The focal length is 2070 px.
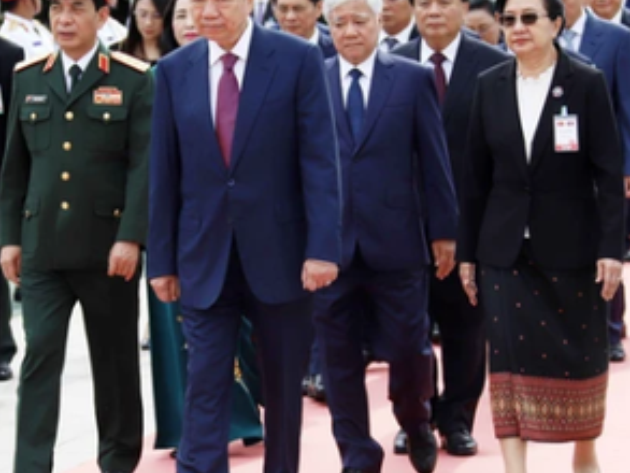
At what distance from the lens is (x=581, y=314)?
7.36 metres

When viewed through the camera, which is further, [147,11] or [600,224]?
[147,11]

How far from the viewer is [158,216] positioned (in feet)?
22.8

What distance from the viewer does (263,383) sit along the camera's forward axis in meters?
7.01

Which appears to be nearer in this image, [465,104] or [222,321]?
[222,321]

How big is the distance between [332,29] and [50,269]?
143cm

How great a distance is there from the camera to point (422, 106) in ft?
26.0

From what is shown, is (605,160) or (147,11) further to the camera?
(147,11)

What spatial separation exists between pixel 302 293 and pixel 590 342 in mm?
1136

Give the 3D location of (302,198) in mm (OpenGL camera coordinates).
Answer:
(-43, 126, -6915)

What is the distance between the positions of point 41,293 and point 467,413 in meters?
1.95

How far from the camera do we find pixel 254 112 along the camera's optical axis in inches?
268

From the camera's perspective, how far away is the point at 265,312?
272 inches

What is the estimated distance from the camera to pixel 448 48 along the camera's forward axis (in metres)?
8.71

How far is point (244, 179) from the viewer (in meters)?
6.82

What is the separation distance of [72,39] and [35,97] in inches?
9.8

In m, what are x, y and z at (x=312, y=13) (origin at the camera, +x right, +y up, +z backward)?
(-0.01, 0.95, -8.84)

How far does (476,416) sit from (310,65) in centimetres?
287

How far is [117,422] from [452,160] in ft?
6.56

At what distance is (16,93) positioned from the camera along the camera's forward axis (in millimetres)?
7592

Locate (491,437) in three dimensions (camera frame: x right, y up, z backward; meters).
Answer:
(0.75, -0.85, -8.80)
